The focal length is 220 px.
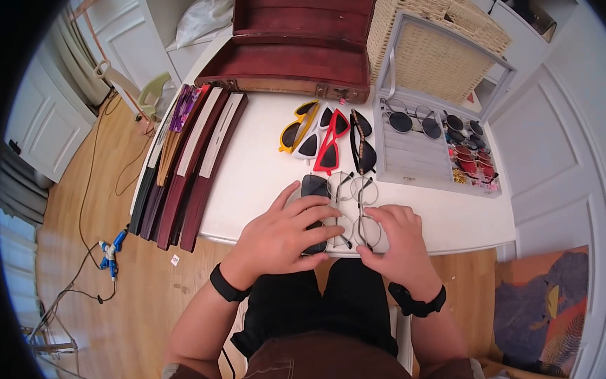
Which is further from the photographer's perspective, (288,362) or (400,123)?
(400,123)

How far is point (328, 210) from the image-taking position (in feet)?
1.019

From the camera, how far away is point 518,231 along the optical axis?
2.761ft

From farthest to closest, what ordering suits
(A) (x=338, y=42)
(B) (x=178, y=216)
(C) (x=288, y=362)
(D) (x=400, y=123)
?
(A) (x=338, y=42) > (D) (x=400, y=123) > (B) (x=178, y=216) > (C) (x=288, y=362)

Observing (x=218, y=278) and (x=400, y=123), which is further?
(x=400, y=123)

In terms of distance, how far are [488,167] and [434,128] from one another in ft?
0.538

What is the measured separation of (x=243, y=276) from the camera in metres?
0.286

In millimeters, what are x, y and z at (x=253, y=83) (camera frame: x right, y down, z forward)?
(-106, -216, 396)

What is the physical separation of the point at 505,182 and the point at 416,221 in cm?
35.1

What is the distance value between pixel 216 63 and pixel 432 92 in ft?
1.922

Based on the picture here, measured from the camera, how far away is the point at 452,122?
0.407 metres

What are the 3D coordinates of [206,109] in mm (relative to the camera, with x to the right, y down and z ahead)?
(-193, -159, 376)

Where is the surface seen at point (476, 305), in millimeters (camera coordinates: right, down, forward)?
(1081, 726, 881)

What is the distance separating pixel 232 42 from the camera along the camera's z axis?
18.99 inches

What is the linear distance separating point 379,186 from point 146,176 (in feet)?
1.485

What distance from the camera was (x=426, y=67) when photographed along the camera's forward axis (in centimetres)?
38.2

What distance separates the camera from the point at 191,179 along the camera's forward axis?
35.5 centimetres

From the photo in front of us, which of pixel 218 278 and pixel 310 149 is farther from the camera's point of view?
pixel 310 149

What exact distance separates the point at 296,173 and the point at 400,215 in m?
0.186

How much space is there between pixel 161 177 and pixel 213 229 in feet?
0.455

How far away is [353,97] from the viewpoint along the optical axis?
0.393m

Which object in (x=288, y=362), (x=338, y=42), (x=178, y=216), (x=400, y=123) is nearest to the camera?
(x=288, y=362)

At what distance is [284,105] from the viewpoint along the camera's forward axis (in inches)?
17.17
